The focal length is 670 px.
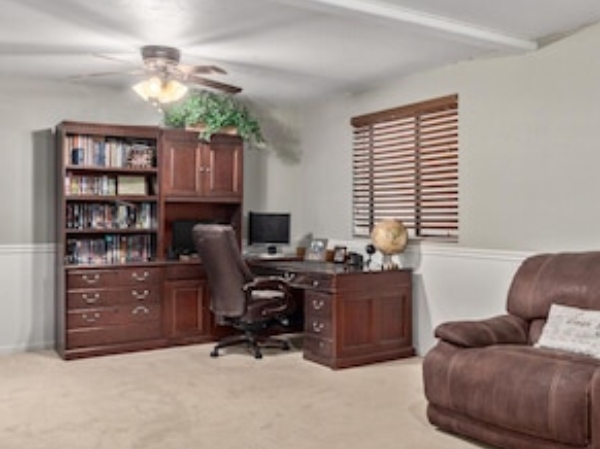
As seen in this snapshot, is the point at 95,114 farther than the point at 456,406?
Yes

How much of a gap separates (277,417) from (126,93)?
12.4 ft

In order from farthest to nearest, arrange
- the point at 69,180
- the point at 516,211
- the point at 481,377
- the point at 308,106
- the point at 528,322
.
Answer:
the point at 308,106 → the point at 69,180 → the point at 516,211 → the point at 528,322 → the point at 481,377

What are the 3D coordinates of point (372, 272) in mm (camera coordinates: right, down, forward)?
(594, 390, 5422)

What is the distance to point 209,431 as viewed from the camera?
3.73 m

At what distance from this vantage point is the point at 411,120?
5.89 m

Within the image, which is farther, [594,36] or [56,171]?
[56,171]

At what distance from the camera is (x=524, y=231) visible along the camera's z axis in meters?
4.75

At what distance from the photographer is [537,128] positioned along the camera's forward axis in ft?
15.3

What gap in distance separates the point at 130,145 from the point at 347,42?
251cm

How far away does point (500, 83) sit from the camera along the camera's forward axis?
196 inches

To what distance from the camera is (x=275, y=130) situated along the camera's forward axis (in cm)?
732

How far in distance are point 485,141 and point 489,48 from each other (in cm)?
74

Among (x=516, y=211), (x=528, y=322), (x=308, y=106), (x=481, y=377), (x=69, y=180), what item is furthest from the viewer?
(x=308, y=106)

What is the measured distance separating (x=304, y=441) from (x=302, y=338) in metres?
2.80

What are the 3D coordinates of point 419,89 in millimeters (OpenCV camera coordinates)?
(1044, -1170, 5760)

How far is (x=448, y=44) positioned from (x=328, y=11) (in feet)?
4.27

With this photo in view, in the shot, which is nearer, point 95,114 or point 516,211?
point 516,211

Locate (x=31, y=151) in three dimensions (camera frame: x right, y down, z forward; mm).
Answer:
(-2353, -650, 6117)

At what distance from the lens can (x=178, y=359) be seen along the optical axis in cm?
561

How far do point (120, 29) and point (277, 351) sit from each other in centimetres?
292

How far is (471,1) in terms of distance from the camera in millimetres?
3887

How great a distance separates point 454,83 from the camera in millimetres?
5378
